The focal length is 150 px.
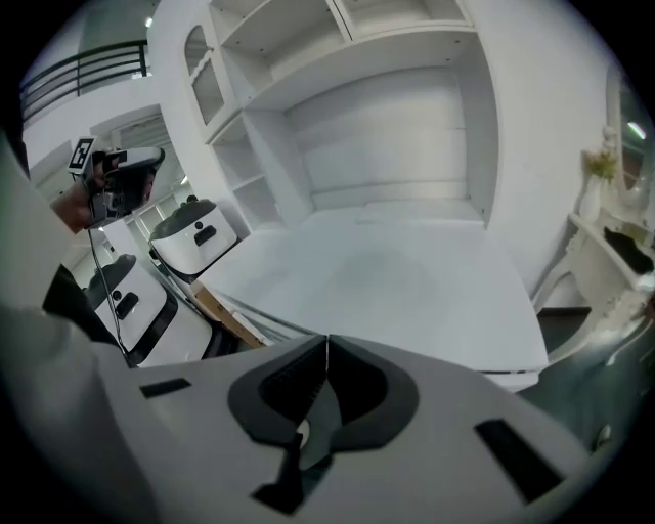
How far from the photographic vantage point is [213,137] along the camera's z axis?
456 millimetres

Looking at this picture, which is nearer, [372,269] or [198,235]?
[372,269]

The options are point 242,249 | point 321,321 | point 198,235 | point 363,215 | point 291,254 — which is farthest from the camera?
point 198,235

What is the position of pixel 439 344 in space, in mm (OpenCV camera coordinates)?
(155, 117, 170)

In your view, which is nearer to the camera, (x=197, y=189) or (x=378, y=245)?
(x=378, y=245)

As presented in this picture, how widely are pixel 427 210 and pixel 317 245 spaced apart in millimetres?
381

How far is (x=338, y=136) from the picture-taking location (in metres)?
0.523

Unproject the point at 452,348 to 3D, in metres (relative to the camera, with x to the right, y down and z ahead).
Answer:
(0.171, 0.121, 0.159)

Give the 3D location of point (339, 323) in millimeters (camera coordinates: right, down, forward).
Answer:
(20, 107, 246)

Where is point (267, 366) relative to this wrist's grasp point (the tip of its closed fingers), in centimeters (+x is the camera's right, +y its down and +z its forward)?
(-1.9, -0.6, -4.9)

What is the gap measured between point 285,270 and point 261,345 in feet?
3.134

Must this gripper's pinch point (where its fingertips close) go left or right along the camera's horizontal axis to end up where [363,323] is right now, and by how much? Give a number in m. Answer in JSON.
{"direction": "right", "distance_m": 0.065}

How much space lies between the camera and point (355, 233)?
1.541 ft

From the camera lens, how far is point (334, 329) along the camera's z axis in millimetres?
242

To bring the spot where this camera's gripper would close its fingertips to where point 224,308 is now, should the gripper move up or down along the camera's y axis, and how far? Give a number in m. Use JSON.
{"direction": "down", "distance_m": 0.225}

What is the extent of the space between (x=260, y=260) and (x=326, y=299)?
0.322 m

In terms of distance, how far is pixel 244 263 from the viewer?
1.730 ft

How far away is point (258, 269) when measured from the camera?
0.461 metres

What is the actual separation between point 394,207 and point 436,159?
242mm

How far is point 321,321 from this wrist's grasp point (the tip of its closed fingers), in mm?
162

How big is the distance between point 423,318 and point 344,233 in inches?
13.54

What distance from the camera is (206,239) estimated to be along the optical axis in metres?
0.866

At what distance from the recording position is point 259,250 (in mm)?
578

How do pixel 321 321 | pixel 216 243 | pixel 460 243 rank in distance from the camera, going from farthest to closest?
pixel 216 243
pixel 460 243
pixel 321 321

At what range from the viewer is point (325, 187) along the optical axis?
69.6 cm

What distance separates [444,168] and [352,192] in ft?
1.250

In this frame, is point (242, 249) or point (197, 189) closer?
point (242, 249)
